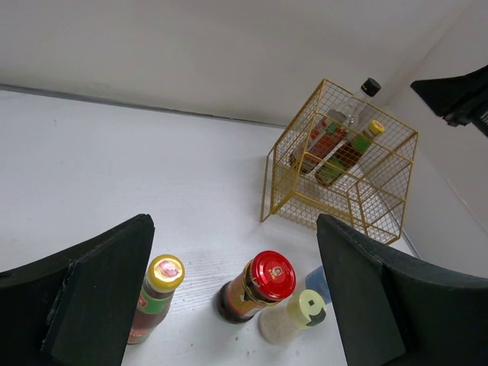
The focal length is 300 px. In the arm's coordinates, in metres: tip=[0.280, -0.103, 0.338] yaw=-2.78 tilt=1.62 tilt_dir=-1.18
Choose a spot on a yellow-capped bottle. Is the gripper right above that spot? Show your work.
Yellow-capped bottle: pixel (156, 301)
Where the gripper would land: (128, 359)
Error right in the image ≈ -0.001 m
Error up in the image ≈ 0.022 m
Image right, in the arm's axes = (cos(yaw), sin(yaw)) = (cos(-2.78), sin(-2.78)) = (-0.935, -0.354)
Image up, in the arm's axes = (-sin(yaw), cos(yaw)) = (0.354, -0.935)
Move = error right * image right + error up * image up = -0.001 * (-0.935, -0.354) + 0.022 * (0.354, -0.935) = (0.009, -0.020) m
New position = tip + move = (0.280, -0.103) + (0.009, -0.020) = (0.289, -0.123) m
Length of the move = sqrt(0.009^2 + (-0.020)^2) = 0.022 m
Lined up (within 0.02 m)? 0.022 >= 0.02, so no
